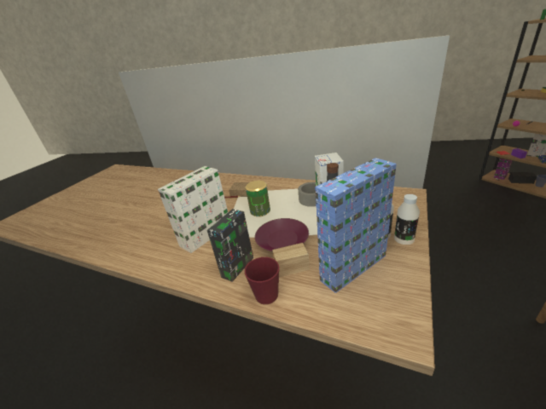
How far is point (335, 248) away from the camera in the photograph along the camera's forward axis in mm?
586

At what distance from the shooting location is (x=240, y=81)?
4.423 ft

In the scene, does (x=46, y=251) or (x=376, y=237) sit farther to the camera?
(x=46, y=251)

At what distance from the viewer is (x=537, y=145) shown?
6.442ft

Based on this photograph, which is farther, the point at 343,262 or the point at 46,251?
the point at 46,251

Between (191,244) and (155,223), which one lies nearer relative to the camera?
(191,244)

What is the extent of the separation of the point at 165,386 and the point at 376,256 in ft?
3.460

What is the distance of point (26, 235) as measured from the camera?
106.3cm

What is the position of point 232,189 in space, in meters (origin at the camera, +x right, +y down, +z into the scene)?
(-0.162, -0.060, 1.114)

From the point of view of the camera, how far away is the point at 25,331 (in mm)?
1498

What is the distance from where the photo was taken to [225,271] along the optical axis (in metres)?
0.717

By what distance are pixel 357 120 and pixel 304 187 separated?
0.436 meters

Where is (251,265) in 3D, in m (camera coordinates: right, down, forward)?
(-0.052, 0.144, 0.660)

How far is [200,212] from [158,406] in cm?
85.3

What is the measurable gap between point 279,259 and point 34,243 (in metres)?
0.934

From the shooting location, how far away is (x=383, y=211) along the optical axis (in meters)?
0.648

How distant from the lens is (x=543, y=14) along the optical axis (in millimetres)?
1654

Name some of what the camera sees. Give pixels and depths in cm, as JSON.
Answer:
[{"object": "bottle", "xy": [407, 221], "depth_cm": 73.1}, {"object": "box", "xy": [231, 244], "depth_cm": 69.5}]
